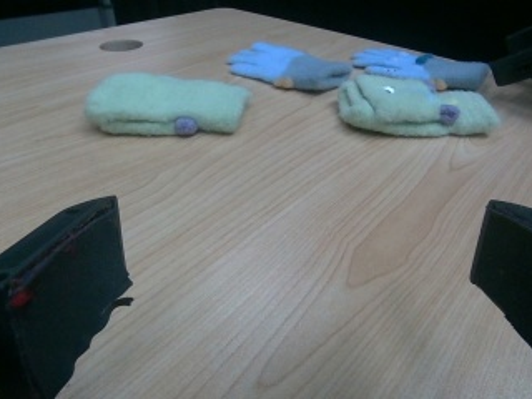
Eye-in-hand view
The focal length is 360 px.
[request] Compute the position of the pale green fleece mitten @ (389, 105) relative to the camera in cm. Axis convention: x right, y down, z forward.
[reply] (9.1, -6.8, 26.1)
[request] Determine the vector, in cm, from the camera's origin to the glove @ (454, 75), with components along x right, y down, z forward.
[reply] (18.0, -11.8, 33.9)
